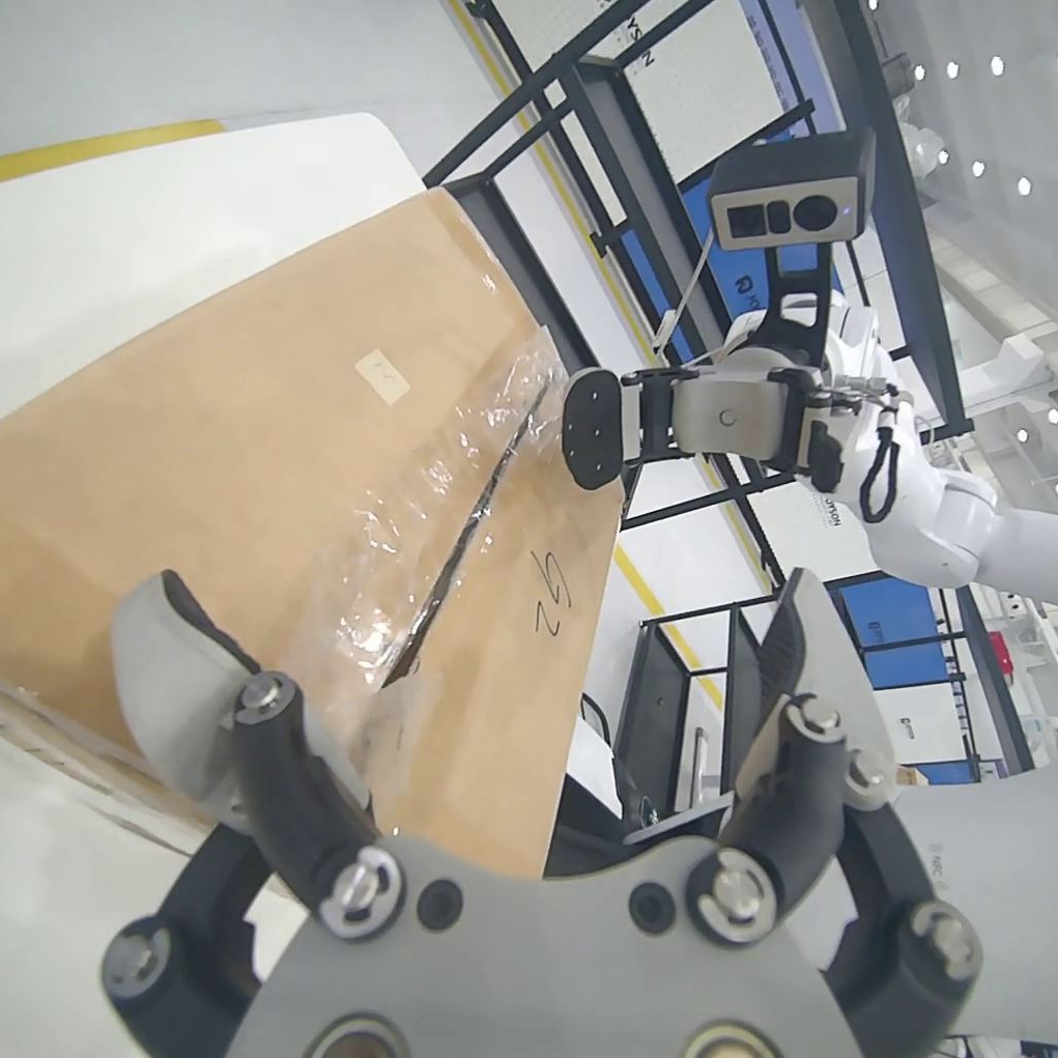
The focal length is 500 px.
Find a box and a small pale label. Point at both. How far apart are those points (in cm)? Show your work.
Box: pixel (129, 473), depth: about 11.7 cm
Small pale label: pixel (377, 370), depth: about 19.8 cm
Gap across the image: about 6.4 cm
Depth gap = 19.8 - 11.7 = 8.1 cm
Straight-line distance = sqrt(gap across the image^2 + depth gap^2) = sqrt(6.4^2 + 8.1^2) = 10.3 cm
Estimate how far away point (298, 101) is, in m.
1.254
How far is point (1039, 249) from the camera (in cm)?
376.3
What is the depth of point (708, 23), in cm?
195.3
